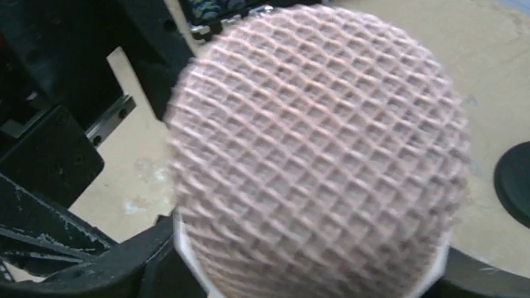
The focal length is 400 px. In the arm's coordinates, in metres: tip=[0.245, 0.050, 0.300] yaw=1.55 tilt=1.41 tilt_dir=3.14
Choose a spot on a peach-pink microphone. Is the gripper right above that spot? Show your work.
Peach-pink microphone: pixel (316, 118)
Spot straight below the gripper: (282, 222)
Gap right in the image ~ 0.014 m
Gap up in the image ~ -0.016 m, after correcting for the viewing angle (in raw pixels, the point is above the landing spot)
Image right, in the arm's axes = (cos(yaw), sin(yaw)) = (cos(1.55), sin(1.55)) = (0.021, 1.000)
Image up, in the arm's axes = (-sin(yaw), cos(yaw)) = (-1.000, 0.021)
Move = gap right * image right + gap up * image up = 0.014 * (0.021, 1.000) + (-0.016) * (-1.000, 0.021) = (0.016, 0.014) m
New position = tip + move = (0.245, 0.050) + (0.016, 0.014) = (0.261, 0.064) m
Length of the move = sqrt(0.016**2 + 0.014**2) = 0.021 m
Lined up (within 0.02 m)? 0.021 >= 0.02, so no
